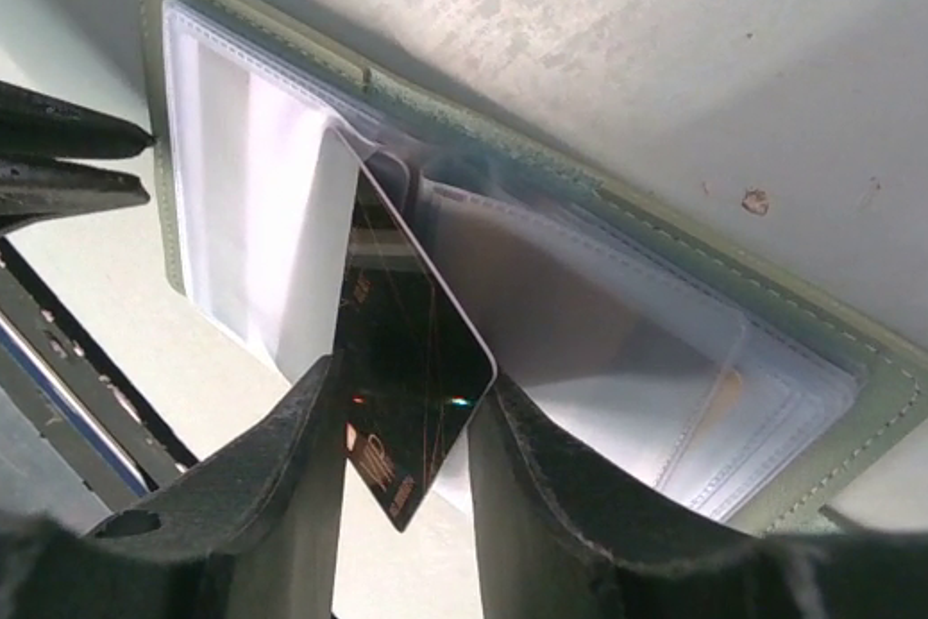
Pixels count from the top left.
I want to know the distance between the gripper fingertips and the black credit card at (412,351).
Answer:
0.5 cm
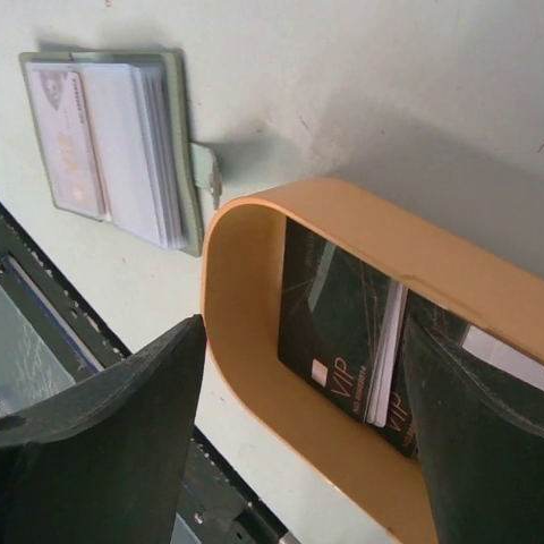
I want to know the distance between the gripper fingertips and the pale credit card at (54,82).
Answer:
24.5 cm
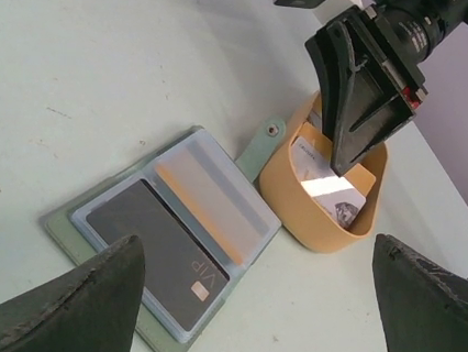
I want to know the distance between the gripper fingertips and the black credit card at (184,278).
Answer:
14.2 cm
